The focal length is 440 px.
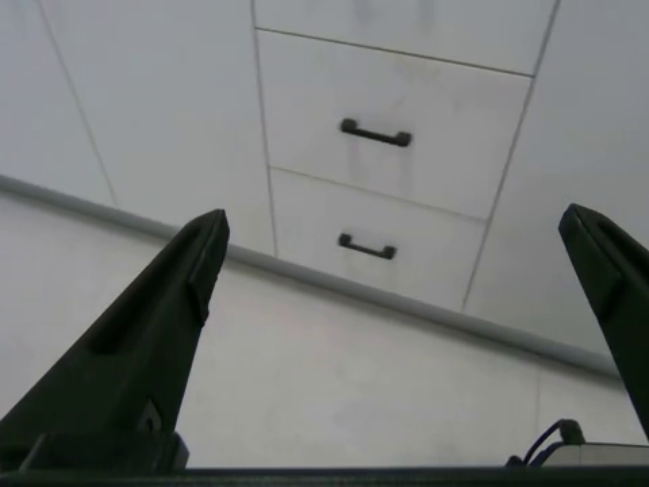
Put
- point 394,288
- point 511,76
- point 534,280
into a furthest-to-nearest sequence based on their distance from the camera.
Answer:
1. point 394,288
2. point 534,280
3. point 511,76

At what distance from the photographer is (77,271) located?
1.016 meters

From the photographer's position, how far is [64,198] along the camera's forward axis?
3.753ft

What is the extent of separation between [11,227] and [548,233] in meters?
1.174

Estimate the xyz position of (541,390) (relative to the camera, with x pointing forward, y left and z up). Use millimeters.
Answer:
(763, -392, -265)

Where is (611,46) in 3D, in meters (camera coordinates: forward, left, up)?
(0.451, -0.307, 0.211)

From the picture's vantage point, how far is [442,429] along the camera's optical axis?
72.3 centimetres

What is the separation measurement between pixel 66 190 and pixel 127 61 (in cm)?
43.6

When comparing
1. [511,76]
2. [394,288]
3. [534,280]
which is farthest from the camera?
[394,288]

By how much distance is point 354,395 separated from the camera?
0.776 m

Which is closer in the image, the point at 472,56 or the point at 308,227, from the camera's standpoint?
the point at 472,56

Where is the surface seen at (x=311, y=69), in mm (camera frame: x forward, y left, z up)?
(617, 15, 237)

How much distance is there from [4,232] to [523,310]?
1.155 metres

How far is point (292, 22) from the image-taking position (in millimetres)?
591

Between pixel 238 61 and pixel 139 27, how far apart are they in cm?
17.1

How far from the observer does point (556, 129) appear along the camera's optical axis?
1.720 feet

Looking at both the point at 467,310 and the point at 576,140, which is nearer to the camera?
the point at 576,140

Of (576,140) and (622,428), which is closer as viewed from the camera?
(576,140)

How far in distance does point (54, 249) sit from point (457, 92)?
951 mm

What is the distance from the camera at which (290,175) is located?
745 mm

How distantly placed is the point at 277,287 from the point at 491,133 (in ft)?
1.831

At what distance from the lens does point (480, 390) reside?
2.525ft

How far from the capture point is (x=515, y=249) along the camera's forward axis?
0.651 m
